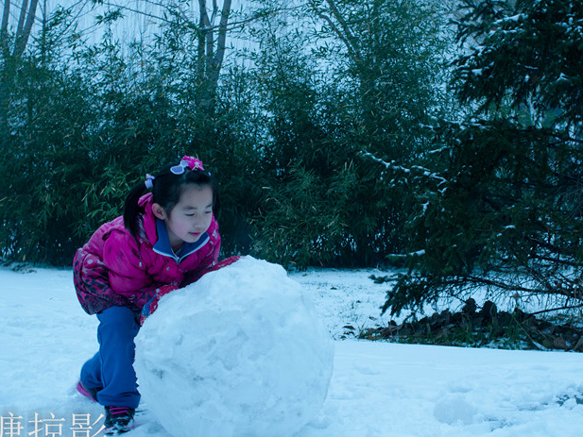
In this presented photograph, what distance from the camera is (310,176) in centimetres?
645

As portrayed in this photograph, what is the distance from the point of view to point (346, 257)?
23.4ft

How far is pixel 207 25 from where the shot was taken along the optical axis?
8.87 meters

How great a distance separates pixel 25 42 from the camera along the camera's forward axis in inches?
289

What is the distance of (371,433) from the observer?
7.08 feet

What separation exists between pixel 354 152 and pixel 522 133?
9.87ft

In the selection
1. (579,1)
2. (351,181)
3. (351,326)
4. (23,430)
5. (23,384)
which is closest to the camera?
(23,430)

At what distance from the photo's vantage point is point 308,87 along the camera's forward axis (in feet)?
22.5

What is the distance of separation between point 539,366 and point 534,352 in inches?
23.2

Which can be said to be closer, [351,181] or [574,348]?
[574,348]

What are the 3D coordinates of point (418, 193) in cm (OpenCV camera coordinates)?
(83, -16, 387)

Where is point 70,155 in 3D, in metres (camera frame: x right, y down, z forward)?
(-2.41, -0.69, 6.60)

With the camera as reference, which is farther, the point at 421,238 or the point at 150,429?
the point at 421,238

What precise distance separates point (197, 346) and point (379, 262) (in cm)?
542

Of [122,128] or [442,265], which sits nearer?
[442,265]

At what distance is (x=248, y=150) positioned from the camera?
6736 mm

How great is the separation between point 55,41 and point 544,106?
561cm

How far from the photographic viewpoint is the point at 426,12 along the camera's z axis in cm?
675

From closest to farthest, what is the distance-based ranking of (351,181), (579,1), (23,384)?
(23,384), (579,1), (351,181)

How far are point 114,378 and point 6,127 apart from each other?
5.31 m

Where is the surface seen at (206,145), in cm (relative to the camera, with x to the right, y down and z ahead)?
(-92, -79, 646)

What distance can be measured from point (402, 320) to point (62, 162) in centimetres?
405

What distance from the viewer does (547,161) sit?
3648mm
